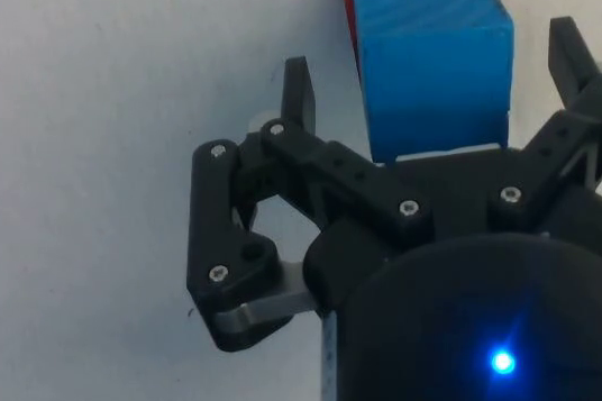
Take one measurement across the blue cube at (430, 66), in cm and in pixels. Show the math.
Real size: about 4.9 cm
Endpoints: (360, 73), (512, 58)
Size in pixels = sqrt((512 - 360)^2 + (73 - 58)^2) = 153 px
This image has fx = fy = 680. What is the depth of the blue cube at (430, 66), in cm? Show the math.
Distance = focal length * real size / size in pixels = 680 * 4.9 / 153 = 21.8 cm
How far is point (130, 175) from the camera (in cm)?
36.0
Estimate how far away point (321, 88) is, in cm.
33.5
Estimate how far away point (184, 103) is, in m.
0.337
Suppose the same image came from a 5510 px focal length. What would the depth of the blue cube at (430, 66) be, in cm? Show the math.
Distance = focal length * real size / size in pixels = 5510 * 4.9 / 153 = 176.5 cm
